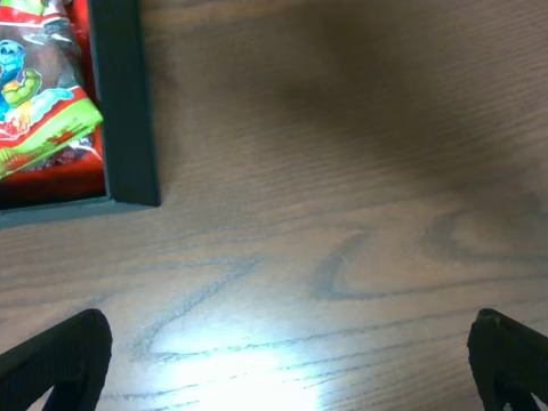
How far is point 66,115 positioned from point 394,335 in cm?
25.5

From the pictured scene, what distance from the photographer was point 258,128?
0.281m

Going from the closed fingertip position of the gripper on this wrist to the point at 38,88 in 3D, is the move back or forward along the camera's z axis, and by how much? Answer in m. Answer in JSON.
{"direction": "forward", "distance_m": 0.098}

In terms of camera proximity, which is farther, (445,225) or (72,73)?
(445,225)

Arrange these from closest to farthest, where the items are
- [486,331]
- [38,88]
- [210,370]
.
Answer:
[486,331] < [38,88] < [210,370]

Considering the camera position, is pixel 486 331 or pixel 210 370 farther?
pixel 210 370

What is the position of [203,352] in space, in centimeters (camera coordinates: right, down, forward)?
(-5.1, 10.7, 27.3)

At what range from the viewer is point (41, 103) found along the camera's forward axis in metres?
0.192

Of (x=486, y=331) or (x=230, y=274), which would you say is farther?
(x=230, y=274)

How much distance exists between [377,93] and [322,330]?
0.606 ft

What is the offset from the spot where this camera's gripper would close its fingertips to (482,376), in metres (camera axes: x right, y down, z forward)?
(0.048, 0.007, -0.006)

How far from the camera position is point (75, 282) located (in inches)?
10.88

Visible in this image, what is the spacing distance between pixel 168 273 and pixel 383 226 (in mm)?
163

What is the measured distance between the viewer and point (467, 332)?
10.68 inches

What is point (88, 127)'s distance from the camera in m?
0.195

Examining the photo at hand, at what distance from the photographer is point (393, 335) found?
0.893 ft

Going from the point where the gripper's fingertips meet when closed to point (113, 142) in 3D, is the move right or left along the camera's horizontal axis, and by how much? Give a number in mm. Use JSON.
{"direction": "left", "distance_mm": 93}

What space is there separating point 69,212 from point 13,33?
104mm

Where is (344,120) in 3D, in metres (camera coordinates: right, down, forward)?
(0.054, -0.065, 0.281)

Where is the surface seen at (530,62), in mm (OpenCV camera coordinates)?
(202, -113, 281)

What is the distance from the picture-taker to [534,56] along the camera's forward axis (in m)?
0.281

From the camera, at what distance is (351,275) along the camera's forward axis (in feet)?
0.902

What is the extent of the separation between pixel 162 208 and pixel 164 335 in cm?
9.3

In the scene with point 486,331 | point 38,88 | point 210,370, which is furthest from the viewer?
point 210,370

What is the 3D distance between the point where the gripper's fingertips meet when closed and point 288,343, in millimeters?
190

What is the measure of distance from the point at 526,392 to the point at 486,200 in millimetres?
230

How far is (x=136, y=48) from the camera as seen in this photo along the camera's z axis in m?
0.270
